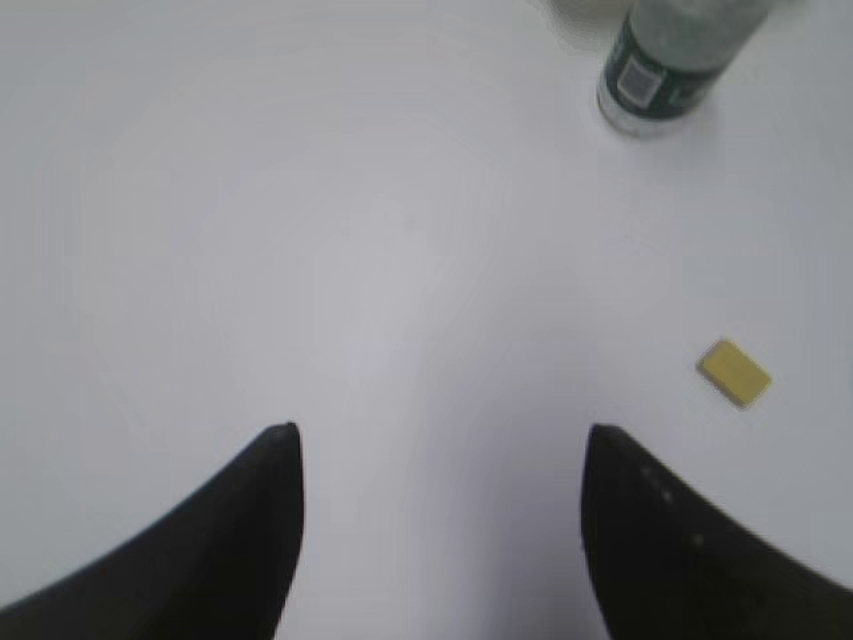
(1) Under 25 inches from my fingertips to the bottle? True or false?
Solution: True.
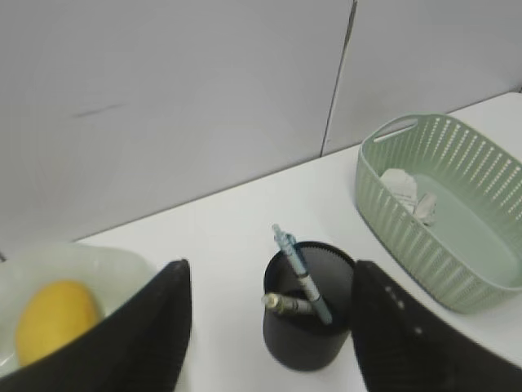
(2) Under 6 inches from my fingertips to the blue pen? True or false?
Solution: False.
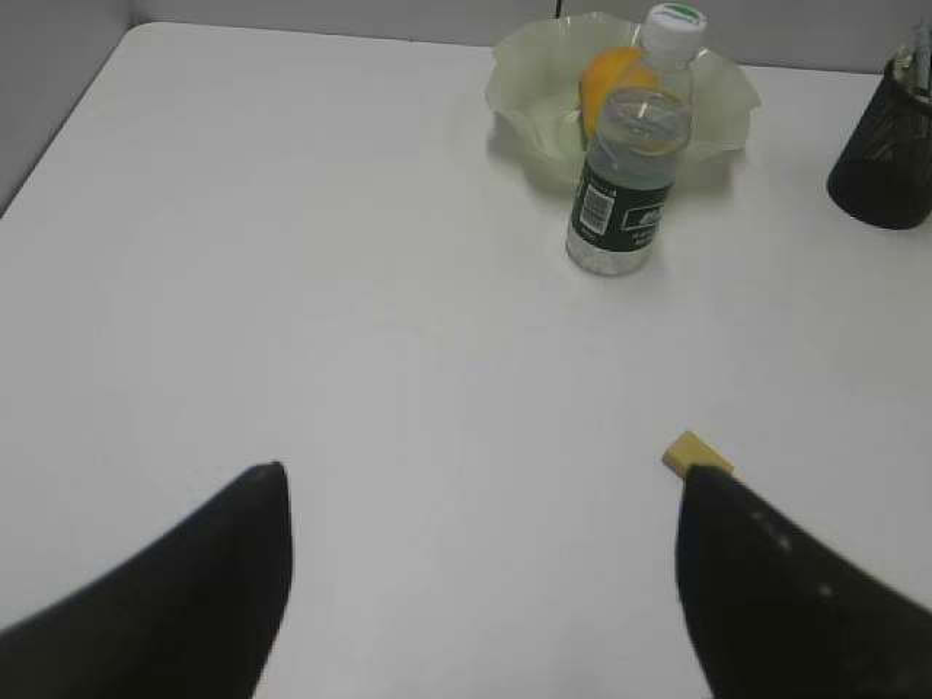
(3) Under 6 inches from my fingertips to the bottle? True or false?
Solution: False.
